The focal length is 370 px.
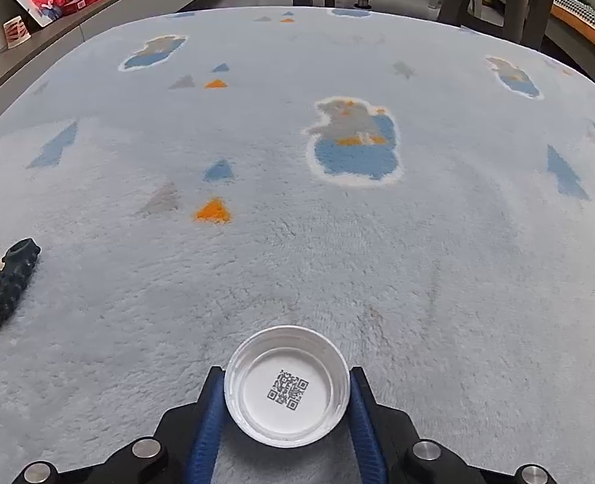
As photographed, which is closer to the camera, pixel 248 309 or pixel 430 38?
pixel 248 309

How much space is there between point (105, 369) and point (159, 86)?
22.3 centimetres

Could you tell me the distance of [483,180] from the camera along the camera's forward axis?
0.628ft

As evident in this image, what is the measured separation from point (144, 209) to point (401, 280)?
0.127 m

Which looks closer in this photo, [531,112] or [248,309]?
[248,309]

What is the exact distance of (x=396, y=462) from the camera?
0.069 m

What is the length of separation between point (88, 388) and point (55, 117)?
0.242 meters

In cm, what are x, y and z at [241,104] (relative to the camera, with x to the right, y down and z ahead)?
(-3.7, -9.4, 23.4)

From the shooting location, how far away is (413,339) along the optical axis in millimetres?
132

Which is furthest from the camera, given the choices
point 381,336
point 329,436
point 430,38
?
point 430,38

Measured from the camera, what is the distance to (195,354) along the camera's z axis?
12.7 centimetres

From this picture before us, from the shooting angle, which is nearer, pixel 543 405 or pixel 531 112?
pixel 543 405

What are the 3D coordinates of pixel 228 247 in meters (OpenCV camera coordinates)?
(-0.030, 0.002, 0.158)

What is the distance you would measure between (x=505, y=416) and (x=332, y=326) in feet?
0.252

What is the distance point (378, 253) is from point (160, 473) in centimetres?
12.2

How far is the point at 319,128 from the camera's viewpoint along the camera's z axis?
21.5 centimetres

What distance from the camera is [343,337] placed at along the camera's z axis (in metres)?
0.132

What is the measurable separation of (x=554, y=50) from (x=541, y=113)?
2.282 metres

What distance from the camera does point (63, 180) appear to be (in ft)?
0.632

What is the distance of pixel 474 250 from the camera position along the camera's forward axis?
0.522ft

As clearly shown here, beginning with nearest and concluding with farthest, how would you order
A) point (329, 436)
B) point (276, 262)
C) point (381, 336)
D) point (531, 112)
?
point (329, 436)
point (381, 336)
point (276, 262)
point (531, 112)

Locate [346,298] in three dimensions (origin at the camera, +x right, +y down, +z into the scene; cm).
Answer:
(1.9, 2.2, 14.3)

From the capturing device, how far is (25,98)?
0.940 ft
